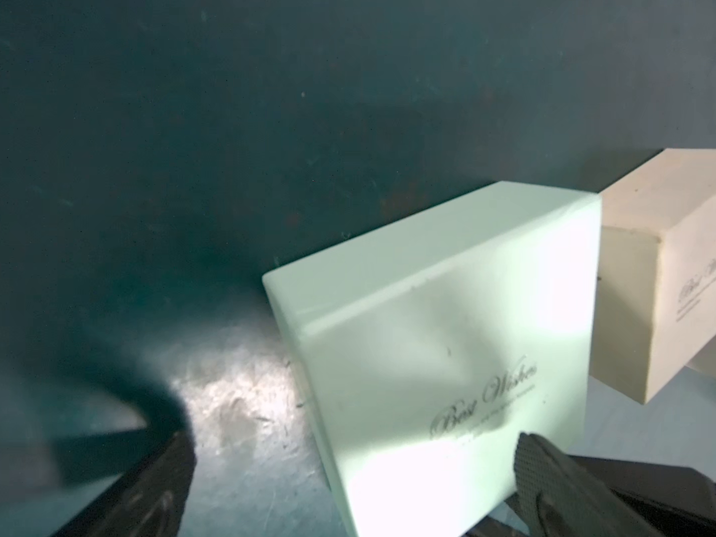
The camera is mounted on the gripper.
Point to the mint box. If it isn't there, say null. (442, 359)
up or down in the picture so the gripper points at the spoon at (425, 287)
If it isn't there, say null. null
